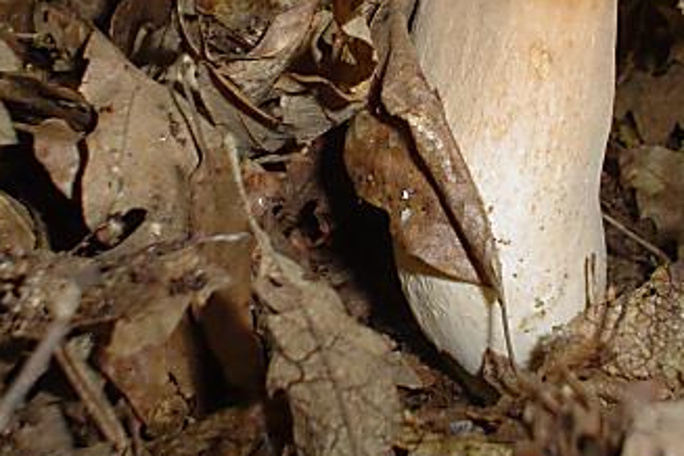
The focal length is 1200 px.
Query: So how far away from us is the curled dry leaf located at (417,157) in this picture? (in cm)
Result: 26.3 cm
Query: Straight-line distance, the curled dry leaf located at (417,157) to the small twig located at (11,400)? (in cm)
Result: 11.6 cm
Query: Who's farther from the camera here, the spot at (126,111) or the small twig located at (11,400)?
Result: the spot at (126,111)
